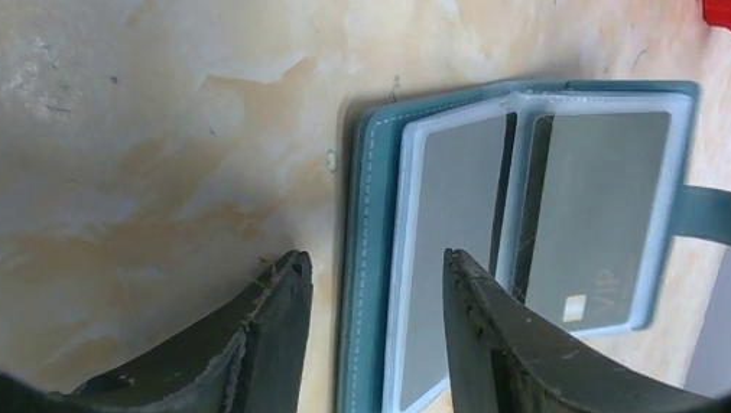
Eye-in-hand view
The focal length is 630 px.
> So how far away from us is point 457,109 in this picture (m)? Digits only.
0.171
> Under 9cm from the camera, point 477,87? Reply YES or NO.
NO
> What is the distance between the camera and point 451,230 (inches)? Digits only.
7.2
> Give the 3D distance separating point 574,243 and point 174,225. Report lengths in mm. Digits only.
158
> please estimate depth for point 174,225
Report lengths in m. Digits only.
0.123
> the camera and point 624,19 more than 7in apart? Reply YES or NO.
YES
